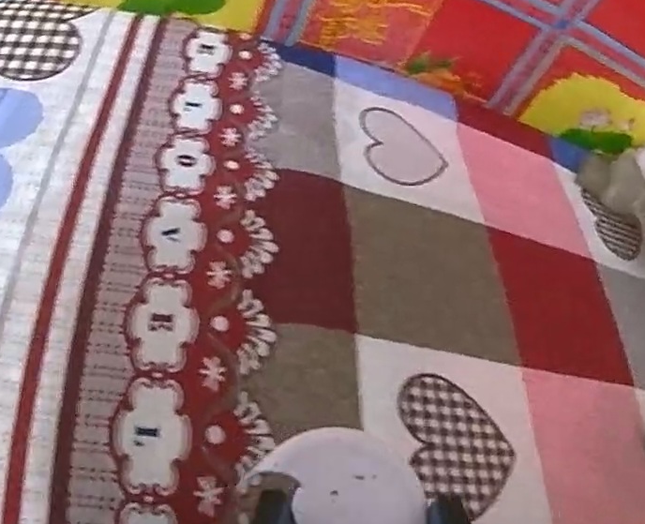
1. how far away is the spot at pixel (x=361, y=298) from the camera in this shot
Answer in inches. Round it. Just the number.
9
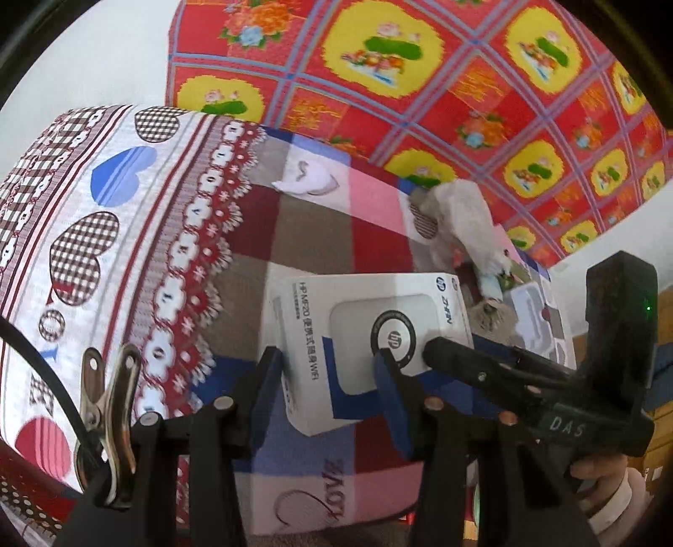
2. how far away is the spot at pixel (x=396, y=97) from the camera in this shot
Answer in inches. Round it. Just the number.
9
